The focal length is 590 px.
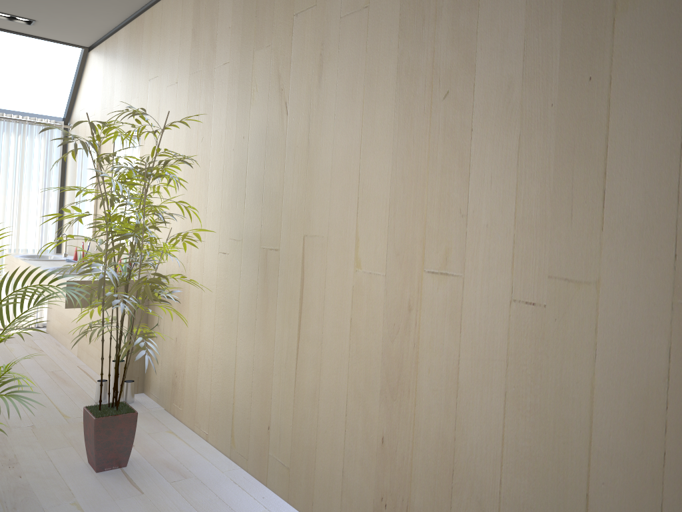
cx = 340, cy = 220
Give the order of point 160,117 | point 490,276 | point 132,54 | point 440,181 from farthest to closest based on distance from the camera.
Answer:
point 132,54 → point 160,117 → point 440,181 → point 490,276

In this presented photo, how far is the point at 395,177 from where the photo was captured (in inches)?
83.9

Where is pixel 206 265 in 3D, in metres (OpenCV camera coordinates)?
(-0.77, 0.26, 3.35)

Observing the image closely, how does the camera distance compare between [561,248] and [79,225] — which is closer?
[561,248]

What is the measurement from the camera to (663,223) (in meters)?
1.39

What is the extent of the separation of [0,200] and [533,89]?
18.2 feet

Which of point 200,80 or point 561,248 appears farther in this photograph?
point 200,80

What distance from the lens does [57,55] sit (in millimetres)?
14949

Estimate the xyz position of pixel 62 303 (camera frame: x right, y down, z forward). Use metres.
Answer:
(-1.78, 0.53, 3.76)

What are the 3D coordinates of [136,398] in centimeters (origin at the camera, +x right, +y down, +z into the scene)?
(-135, 118, 390)

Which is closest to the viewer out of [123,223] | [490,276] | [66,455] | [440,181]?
[490,276]

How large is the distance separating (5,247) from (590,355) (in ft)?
18.8

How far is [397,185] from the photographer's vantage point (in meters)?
2.12

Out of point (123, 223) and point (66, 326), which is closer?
point (123, 223)

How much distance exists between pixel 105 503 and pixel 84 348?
8.27 ft

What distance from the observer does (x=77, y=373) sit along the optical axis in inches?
174

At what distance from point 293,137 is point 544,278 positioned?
55.8 inches

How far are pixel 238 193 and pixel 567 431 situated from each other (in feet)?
6.65

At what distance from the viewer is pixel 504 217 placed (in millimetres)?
1750

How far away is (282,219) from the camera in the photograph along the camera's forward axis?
107 inches

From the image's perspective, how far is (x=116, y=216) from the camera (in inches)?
109

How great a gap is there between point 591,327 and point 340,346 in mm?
1071

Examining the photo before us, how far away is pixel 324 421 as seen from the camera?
240cm
